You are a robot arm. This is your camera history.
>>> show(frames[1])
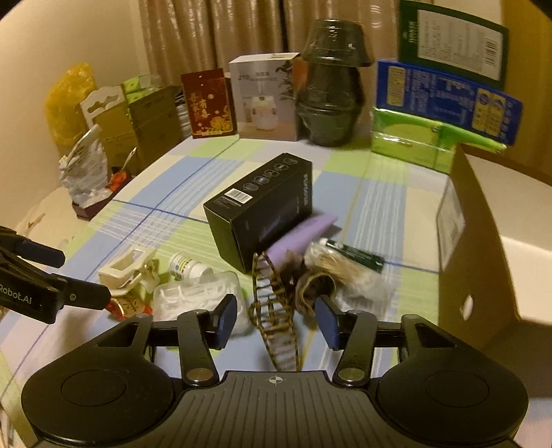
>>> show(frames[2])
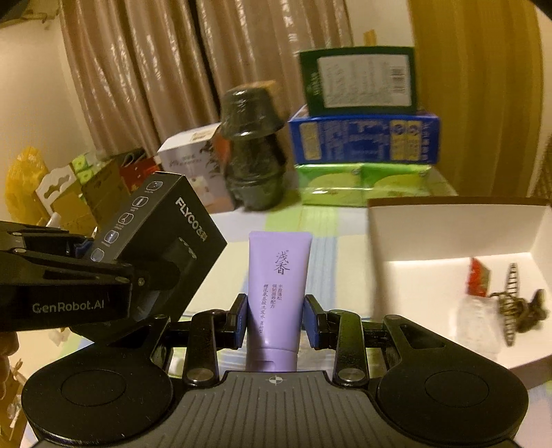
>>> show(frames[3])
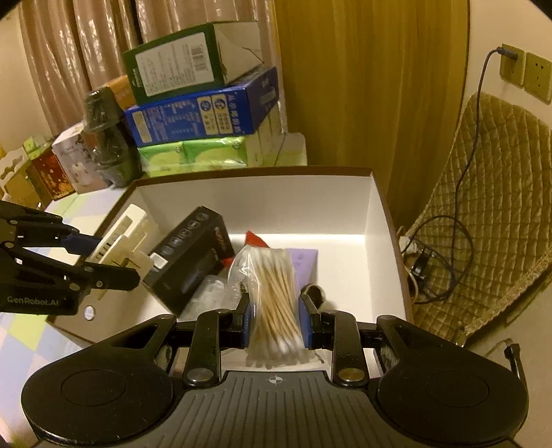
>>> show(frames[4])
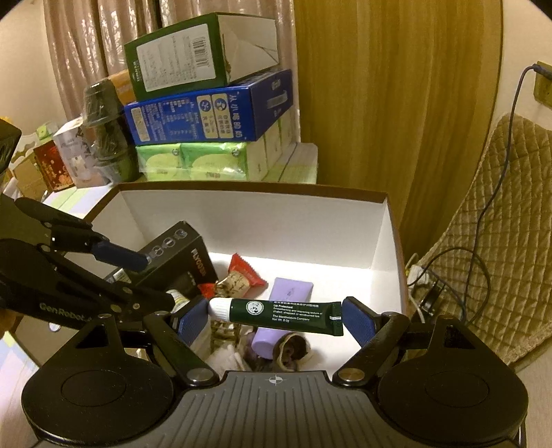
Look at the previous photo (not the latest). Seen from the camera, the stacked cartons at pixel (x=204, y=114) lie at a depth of 41.5 cm.
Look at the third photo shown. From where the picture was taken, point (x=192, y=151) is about 47.0 cm away.
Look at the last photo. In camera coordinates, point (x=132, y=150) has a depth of 49.4 cm.
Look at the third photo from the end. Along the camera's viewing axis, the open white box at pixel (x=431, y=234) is 33.1 cm out.
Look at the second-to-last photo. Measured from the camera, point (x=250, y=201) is 34.9 cm away.
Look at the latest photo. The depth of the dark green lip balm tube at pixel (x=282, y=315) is 13.3 cm.
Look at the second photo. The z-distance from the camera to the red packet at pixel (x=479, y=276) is 27.9 cm.
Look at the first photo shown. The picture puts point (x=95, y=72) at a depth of 114.6 cm.
